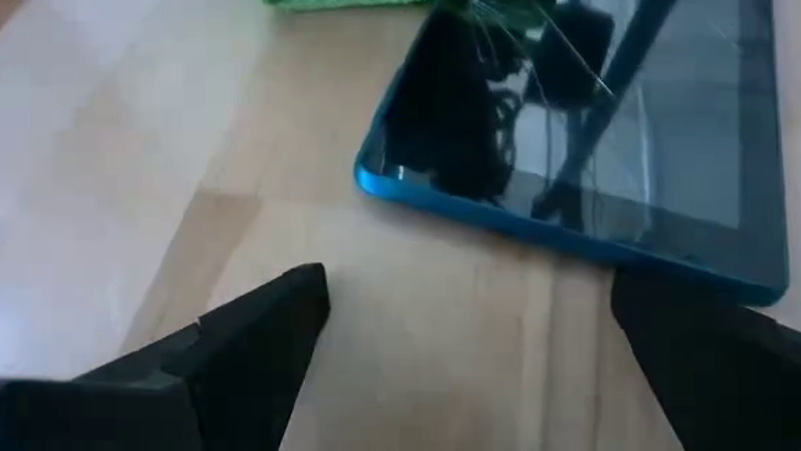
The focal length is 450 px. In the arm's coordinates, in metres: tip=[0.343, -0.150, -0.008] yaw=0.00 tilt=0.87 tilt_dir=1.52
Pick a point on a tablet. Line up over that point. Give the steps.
Tablet: pixel (635, 104)
Where the gripper would land: (472, 284)
Gap right in the picture ≈ 0.046 m
Gap up in the picture ≈ 0.047 m
Picture right, in the arm's axes = (cos(yaw), sin(yaw)) = (cos(0.00), sin(0.00)) = (1.000, 0.000)
Picture up, in the arm's axes = (-sin(yaw), cos(yaw)) = (0.000, 1.000)
Move = gap right * picture right + gap up * picture up = 0.046 * (1.000, 0.000) + 0.047 * (0.000, 1.000) = (0.046, 0.047) m
New position = tip + move = (0.343, -0.150) + (0.046, 0.047) = (0.389, -0.103) m
Length of the move = sqrt(0.046^2 + 0.047^2) = 0.066 m
Lined up to begin with (within 0.02 m)? 0.066 >= 0.02, so no
